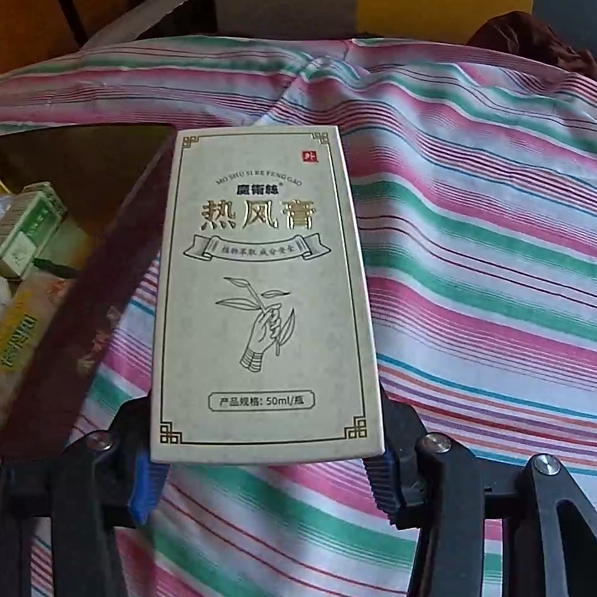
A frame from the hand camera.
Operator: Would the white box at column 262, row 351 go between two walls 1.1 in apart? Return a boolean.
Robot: False
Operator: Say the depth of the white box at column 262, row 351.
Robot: Estimated at 8.4 cm.
